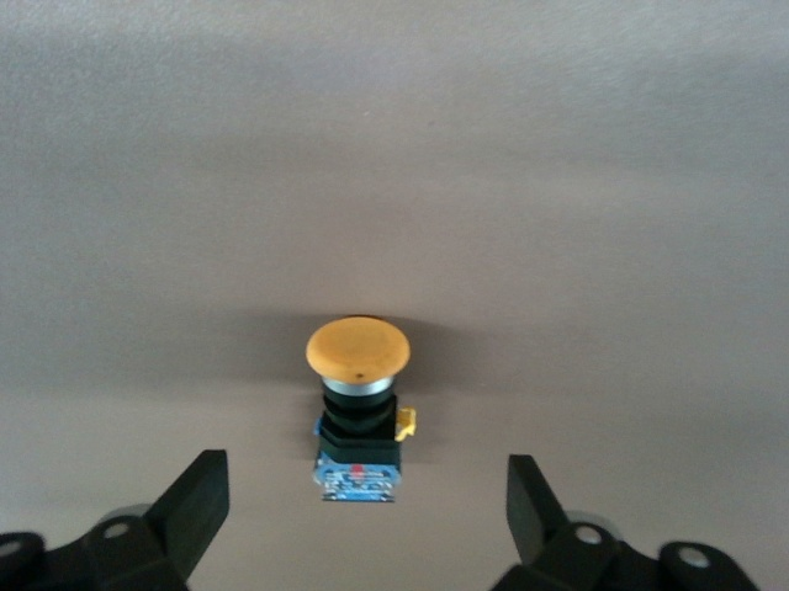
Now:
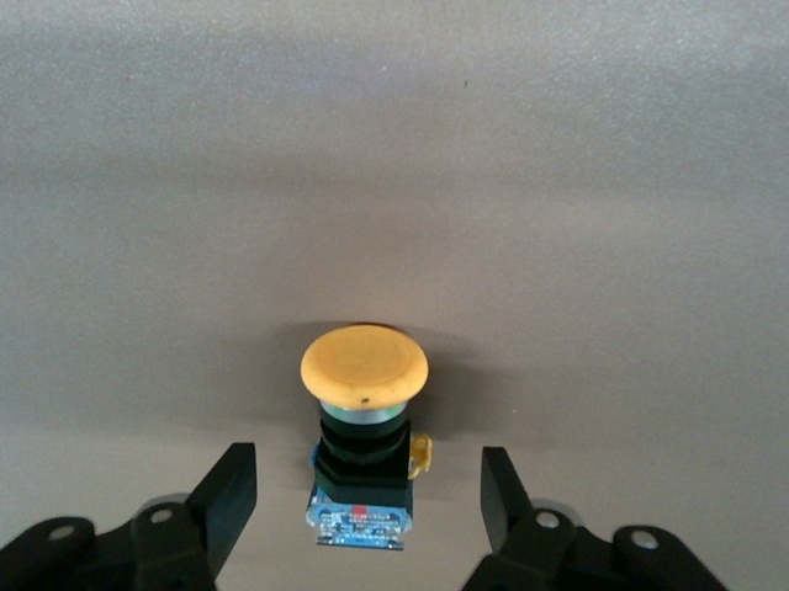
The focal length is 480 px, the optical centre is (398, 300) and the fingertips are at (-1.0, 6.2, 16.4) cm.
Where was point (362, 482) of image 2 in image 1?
[359, 444]
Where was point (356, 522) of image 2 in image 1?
[355, 479]
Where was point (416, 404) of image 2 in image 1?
[401, 374]
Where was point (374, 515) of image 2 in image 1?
[369, 472]
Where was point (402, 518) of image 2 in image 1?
[393, 475]
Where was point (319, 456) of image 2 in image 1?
[323, 425]
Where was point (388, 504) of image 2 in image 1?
[381, 462]
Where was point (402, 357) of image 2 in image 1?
[388, 341]
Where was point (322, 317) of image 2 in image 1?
[315, 295]
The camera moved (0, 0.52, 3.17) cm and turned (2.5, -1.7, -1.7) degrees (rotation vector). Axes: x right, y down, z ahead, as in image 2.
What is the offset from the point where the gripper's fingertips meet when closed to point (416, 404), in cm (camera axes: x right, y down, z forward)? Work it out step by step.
In image 1: (401, 374)
Lens distortion: small
With the camera's turn undone = (401, 374) rotated by (-2.5, 1.7, 1.7) degrees = (413, 396)
Disparity in y = 396 - 404 = -8 px, too small to triangulate
Depth by eye: about 17.7 cm
Right of the camera = (x - centre x) * depth / focal length = (416 - 398) * 17.7 / 480 = 0.7 cm
Down from the camera = (y - centre y) * depth / focal length = (404 - 300) * 17.7 / 480 = 3.8 cm
From the fingertips = (right, down, depth) - fingertips = (0.7, 3.8, 17.7) - (-1.0, 6.2, 16.4) = (1.7, -2.4, 1.3) cm
If I closed now, would that point be between the fingertips? no
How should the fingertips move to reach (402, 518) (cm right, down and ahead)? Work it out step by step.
In image 1: (393, 475)
Lens distortion: small, but the point shifts too little to triangulate reliably
Depth by eye: about 16.3 cm
Right of the camera = (x - centre x) * depth / focal length = (402 - 398) * 16.3 / 480 = 0.1 cm
Down from the camera = (y - centre y) * depth / focal length = (518 - 300) * 16.3 / 480 = 7.4 cm
From the fingertips = (right, down, depth) - fingertips = (0.1, 7.4, 16.3) - (-1.0, 6.2, 16.4) = (1.1, 1.2, -0.1) cm
If I closed now, would that point be between the fingertips? maybe
